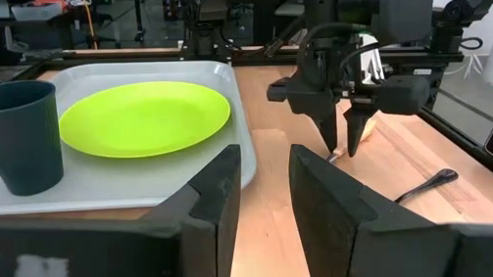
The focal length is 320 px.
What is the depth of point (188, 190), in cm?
7.2
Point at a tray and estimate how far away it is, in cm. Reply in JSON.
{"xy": [105, 183], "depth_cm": 35.4}
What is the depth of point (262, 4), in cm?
111.0
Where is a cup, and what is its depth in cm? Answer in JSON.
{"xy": [26, 128], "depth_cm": 30.2}
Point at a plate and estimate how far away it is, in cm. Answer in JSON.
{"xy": [141, 119], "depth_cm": 48.5}
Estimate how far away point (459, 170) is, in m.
0.38
